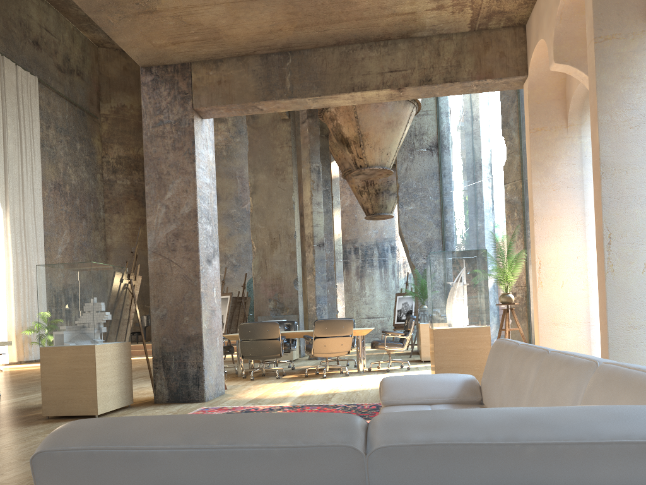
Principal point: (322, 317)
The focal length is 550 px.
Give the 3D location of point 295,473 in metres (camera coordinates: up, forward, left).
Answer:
(-0.22, 0.80, 0.04)

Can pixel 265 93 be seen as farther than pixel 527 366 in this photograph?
Yes

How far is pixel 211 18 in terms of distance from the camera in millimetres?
5405

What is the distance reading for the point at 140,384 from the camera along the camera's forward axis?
8502 millimetres

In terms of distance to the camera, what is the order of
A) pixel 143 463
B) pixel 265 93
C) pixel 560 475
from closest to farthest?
pixel 560 475
pixel 143 463
pixel 265 93

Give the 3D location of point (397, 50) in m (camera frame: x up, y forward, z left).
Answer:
(2.87, 5.97, -0.80)

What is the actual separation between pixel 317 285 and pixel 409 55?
671 centimetres

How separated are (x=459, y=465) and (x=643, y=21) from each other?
4.37 m

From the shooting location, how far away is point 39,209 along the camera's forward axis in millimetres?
16861

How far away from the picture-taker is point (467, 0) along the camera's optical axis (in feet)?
17.3

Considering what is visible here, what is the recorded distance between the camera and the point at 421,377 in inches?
129

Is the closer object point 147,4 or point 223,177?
point 147,4

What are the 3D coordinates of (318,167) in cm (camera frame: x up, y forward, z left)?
(333, 1235, 11)

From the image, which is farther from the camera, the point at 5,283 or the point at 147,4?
the point at 5,283

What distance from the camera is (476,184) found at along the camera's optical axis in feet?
86.1

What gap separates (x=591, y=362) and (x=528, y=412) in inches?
37.3

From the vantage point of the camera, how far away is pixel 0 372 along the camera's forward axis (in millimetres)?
12499

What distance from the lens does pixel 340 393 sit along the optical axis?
649cm

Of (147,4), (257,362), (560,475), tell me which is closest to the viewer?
(560,475)

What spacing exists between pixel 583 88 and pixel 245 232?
52.3 ft

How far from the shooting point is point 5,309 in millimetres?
15116

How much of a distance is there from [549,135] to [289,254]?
8056mm

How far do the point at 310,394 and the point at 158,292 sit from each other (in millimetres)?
2113
